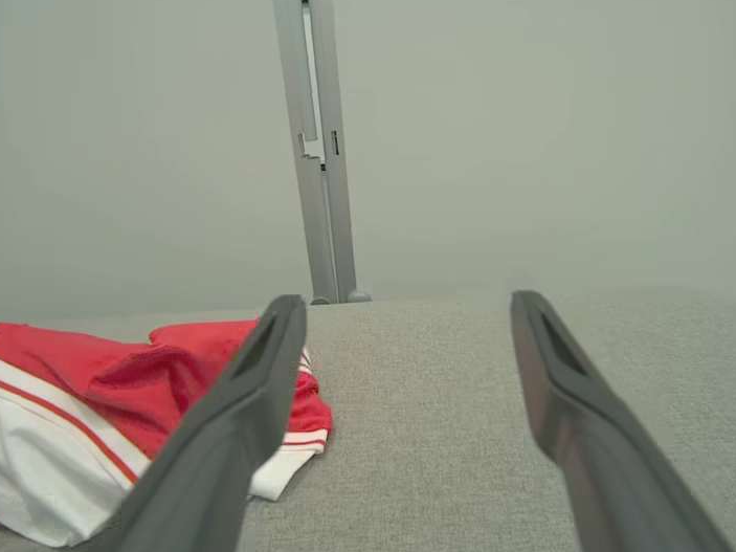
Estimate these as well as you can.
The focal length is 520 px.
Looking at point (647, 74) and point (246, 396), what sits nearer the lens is point (246, 396).
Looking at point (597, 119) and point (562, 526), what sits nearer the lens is point (562, 526).
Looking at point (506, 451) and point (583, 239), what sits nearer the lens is point (506, 451).
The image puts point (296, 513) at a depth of 28 centimeters.
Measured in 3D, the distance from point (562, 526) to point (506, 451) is 6 centimeters.
